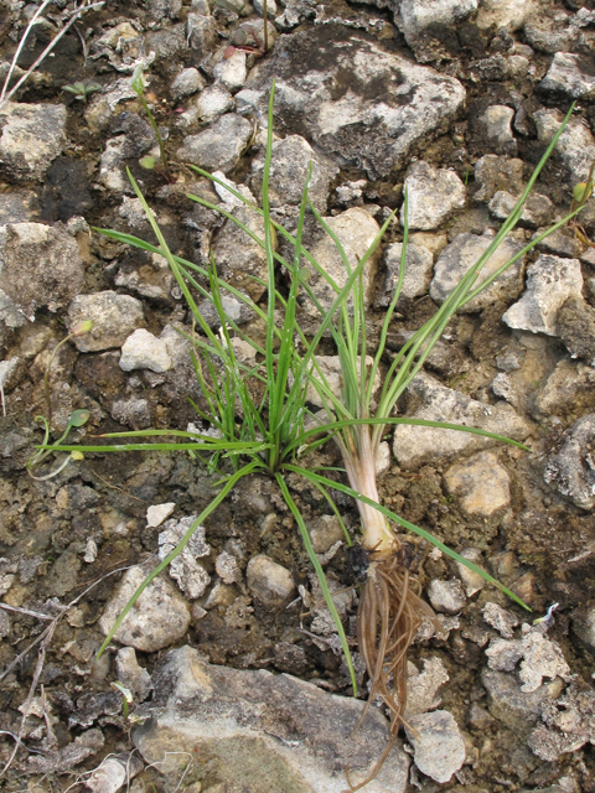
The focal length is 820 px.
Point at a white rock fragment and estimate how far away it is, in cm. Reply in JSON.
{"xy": [146, 612], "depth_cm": 25.3}
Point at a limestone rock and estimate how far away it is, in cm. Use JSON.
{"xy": [263, 731], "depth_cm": 23.7}
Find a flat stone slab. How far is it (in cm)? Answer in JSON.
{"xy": [350, 97], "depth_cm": 33.4}
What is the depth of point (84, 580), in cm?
25.9
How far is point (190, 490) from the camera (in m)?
0.274
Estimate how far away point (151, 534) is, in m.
0.266
